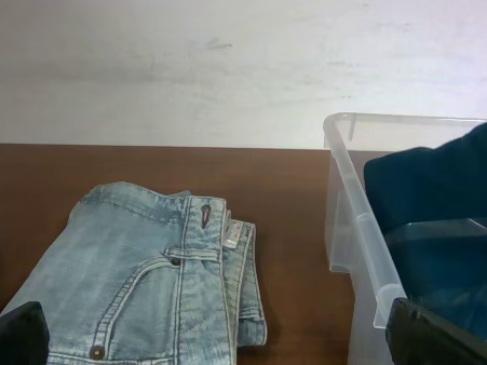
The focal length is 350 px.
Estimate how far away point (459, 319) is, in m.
0.21
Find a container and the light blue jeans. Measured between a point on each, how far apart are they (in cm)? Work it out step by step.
Container: at (364, 135), depth ≈ 35.8 cm
Light blue jeans: at (138, 282), depth ≈ 29.7 cm
Offset across the image ≈ 25.5 cm
Depth offset = 35.8 - 29.7 = 6.1 cm
Straight-line distance = sqrt(offset across the image^2 + depth offset^2) = sqrt(25.5^2 + 6.1^2) = 26.2 cm
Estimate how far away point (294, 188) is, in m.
0.51
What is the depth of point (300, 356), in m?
0.27
